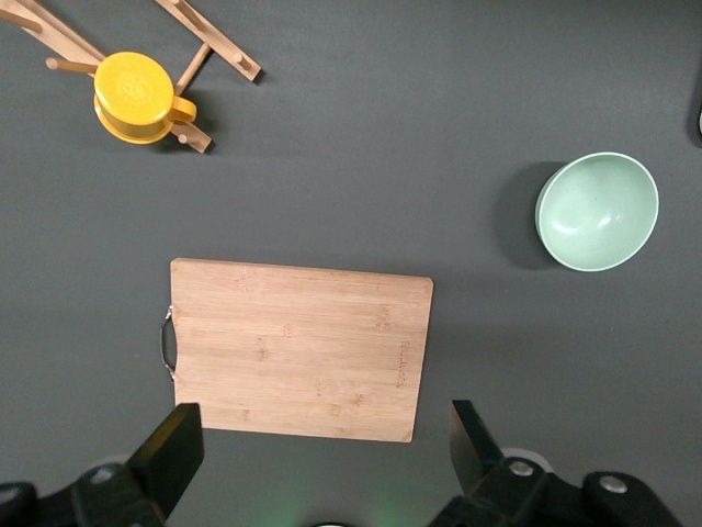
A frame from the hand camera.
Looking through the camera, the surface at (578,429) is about 603 millimetres away.
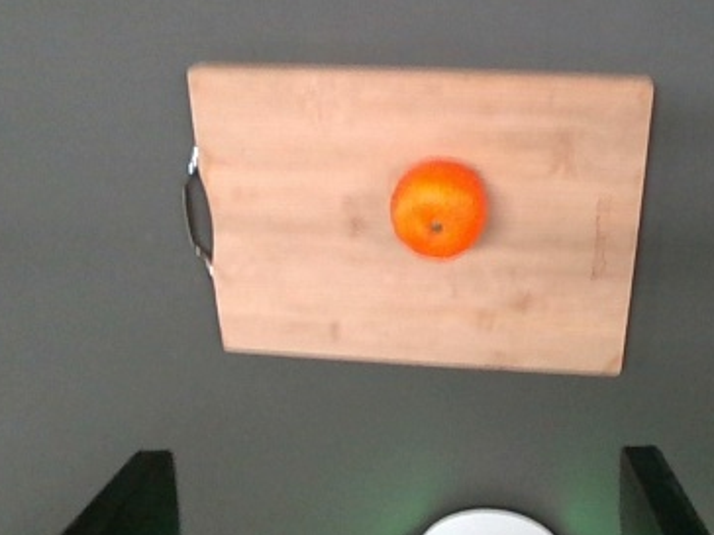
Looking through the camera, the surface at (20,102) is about 606 millimetres away.
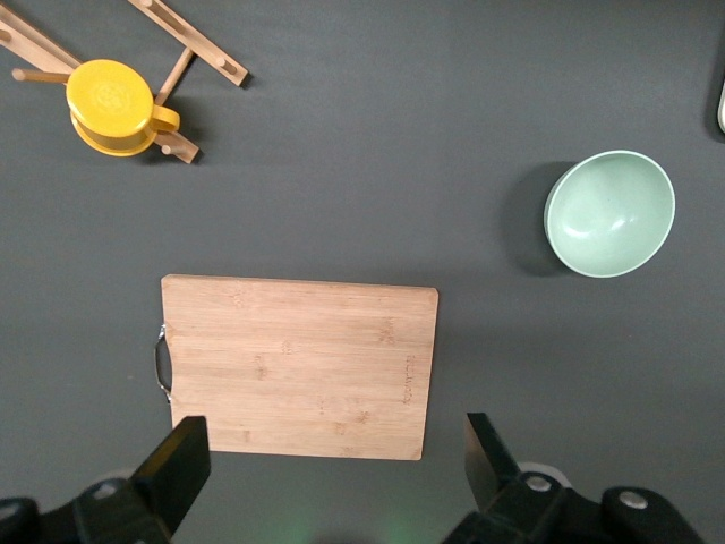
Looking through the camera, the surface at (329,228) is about 515 millimetres away.
